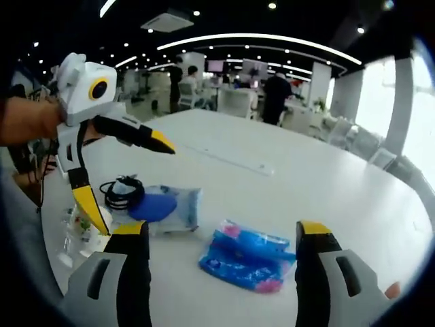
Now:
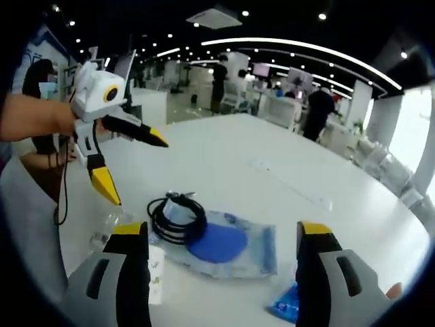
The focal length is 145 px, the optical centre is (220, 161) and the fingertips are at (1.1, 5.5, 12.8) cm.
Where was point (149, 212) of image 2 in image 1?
[103, 191]
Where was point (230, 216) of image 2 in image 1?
[165, 187]
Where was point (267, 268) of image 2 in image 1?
[190, 223]
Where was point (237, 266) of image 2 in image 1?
[166, 223]
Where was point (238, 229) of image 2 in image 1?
[170, 195]
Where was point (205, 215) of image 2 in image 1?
[143, 188]
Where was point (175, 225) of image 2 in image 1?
[120, 195]
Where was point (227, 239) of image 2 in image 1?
[160, 203]
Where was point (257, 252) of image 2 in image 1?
[183, 211]
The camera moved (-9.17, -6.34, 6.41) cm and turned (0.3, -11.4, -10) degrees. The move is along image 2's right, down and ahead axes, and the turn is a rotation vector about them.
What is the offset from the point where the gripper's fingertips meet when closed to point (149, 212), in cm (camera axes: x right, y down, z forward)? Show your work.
In image 1: (103, 191)
Lens distortion: too large to triangulate
Depth ≈ 25.2 cm
Right of the camera ≈ -14.1 cm
Down from the camera ≈ 10.2 cm
Offset = (right, down, depth) − fingertips = (-14.1, 10.2, 25.2) − (1.1, 5.5, 12.8) = (-15.2, 4.7, 12.4) cm
Is that point where the fingertips would close? no
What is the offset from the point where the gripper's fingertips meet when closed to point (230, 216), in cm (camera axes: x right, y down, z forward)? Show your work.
In image 1: (165, 187)
Lens distortion: too large to triangulate
Depth ≈ 26.9 cm
Right of the camera ≈ 2.0 cm
Down from the camera ≈ 10.8 cm
Offset = (right, down, depth) − fingertips = (2.0, 10.8, 26.9) − (1.1, 5.5, 12.8) = (0.9, 5.3, 14.1) cm
Is that point where the fingertips would close? no
